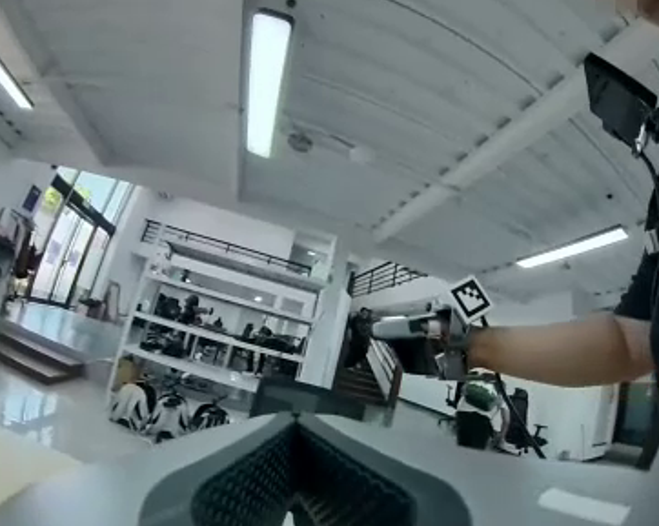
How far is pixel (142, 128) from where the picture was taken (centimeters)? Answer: approximately 237.5 cm
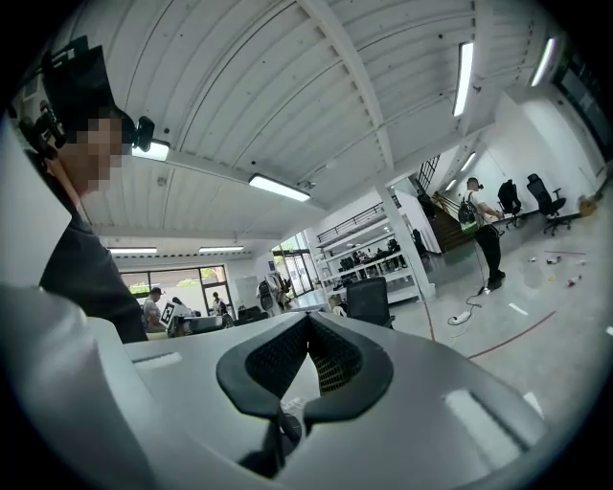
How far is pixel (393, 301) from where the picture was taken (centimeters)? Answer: approximately 249.1 cm
